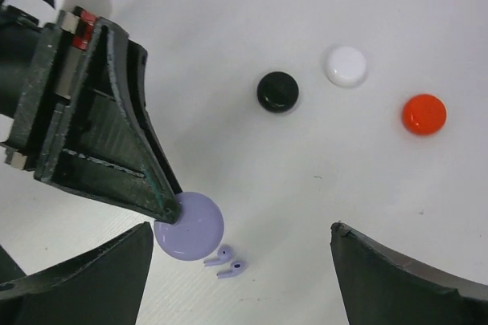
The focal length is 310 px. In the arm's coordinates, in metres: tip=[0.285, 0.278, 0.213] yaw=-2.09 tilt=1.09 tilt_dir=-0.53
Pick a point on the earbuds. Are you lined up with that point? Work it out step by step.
Earbuds: pixel (223, 253)
Going straight down, the gripper lands at: (239, 244)
Gap right in the picture ~ -0.018 m
Gap up in the picture ~ -0.011 m
Picture right, in the arm's axes = (cos(yaw), sin(yaw)) = (cos(-2.09), sin(-2.09)) = (-0.496, -0.868)
Picture up, in the arm's axes = (-sin(yaw), cos(yaw)) = (0.868, -0.496)
Move = gap right * picture right + gap up * picture up = -0.018 * (-0.496, -0.868) + (-0.011) * (0.868, -0.496) = (-0.001, 0.021) m
Target = tip + move = (0.285, 0.278) + (-0.001, 0.021) = (0.284, 0.299) m
Distance to move = sqrt((-0.001)**2 + 0.021**2) = 0.021 m
Lined up (within 0.02 m)? 0.021 >= 0.02, so no
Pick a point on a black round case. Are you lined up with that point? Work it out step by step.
Black round case: pixel (277, 91)
Going straight down, the gripper lands at: (239, 244)
Gap right in the picture ~ 0.044 m
Gap up in the picture ~ 0.173 m
Picture right, in the arm's axes = (cos(yaw), sin(yaw)) = (cos(-2.09), sin(-2.09)) = (-0.496, -0.868)
Picture up, in the arm's axes = (-sin(yaw), cos(yaw)) = (0.868, -0.496)
Move = gap right * picture right + gap up * picture up = 0.044 * (-0.496, -0.868) + 0.173 * (0.868, -0.496) = (0.128, -0.124) m
Target = tip + move = (0.285, 0.278) + (0.128, -0.124) = (0.413, 0.154) m
Distance to move = sqrt(0.128**2 + (-0.124)**2) = 0.178 m
Lined up (within 0.02 m)? 0.178 >= 0.02, so no
